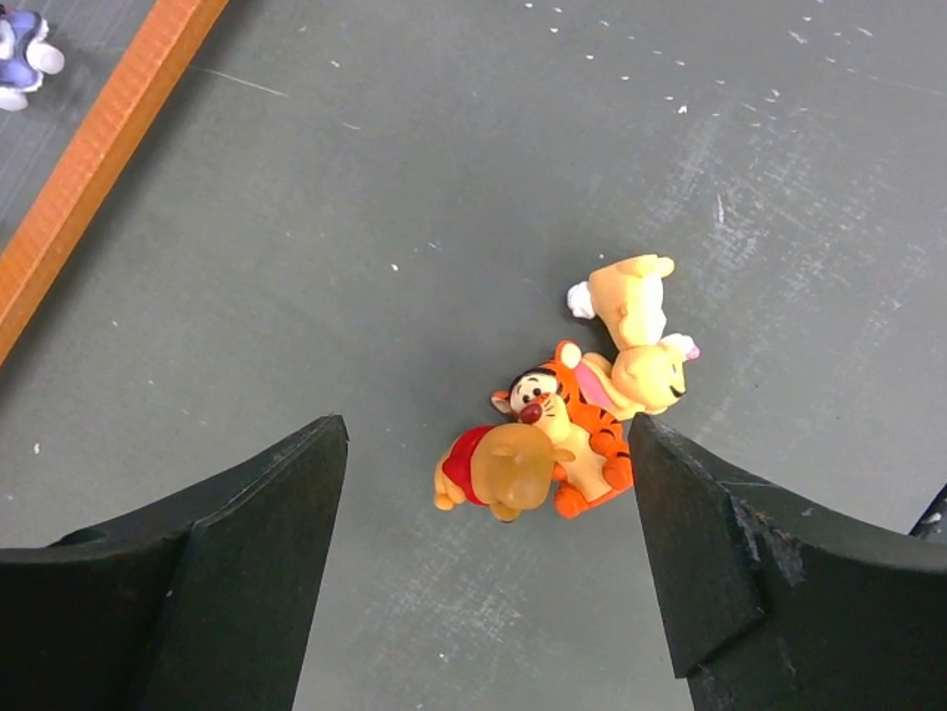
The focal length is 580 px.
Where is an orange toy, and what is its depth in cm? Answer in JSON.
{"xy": [543, 399], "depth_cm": 17.5}
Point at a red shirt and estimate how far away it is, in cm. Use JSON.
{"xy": [459, 459], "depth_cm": 17.7}
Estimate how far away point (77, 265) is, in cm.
23.0
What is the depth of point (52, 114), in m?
0.227
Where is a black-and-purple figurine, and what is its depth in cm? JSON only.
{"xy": [27, 58], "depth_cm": 20.0}
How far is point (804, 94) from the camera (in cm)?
18.5
